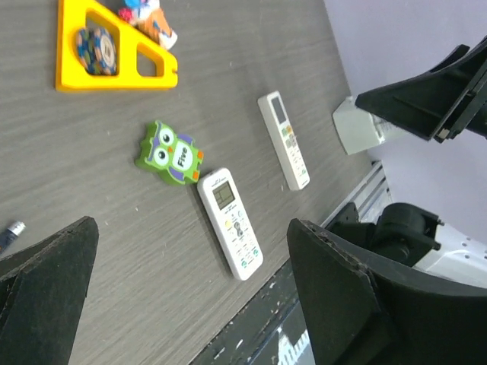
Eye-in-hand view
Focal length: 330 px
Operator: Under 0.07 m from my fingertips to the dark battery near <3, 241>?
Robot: No.
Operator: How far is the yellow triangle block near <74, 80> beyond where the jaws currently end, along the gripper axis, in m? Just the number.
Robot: 0.169
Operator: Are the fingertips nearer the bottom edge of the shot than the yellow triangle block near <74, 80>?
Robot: Yes.
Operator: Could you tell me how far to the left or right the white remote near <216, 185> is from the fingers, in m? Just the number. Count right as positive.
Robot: 0.018
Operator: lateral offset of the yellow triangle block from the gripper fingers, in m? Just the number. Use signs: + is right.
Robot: -0.108
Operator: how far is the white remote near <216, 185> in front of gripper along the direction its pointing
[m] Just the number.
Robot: 0.157
